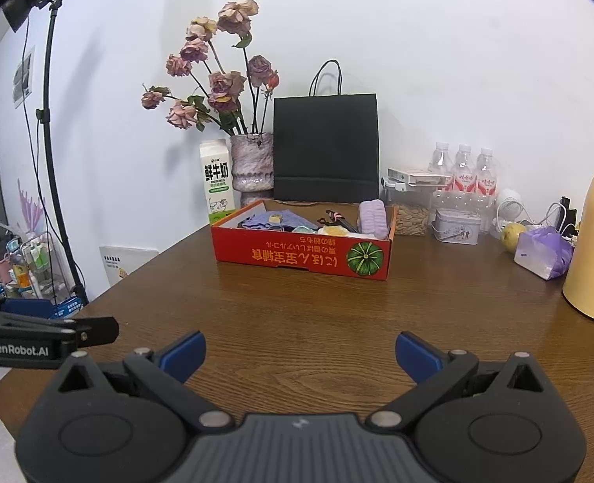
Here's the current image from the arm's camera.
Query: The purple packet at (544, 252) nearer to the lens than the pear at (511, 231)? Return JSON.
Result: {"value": true}
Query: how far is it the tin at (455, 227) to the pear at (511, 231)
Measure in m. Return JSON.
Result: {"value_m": 0.136}
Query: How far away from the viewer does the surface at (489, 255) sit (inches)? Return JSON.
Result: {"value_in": 20.6}
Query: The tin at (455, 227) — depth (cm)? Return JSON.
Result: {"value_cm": 58.5}
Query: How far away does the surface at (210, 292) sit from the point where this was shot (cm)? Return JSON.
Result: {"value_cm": 44.0}
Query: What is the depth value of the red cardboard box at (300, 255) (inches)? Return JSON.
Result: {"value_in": 19.0}
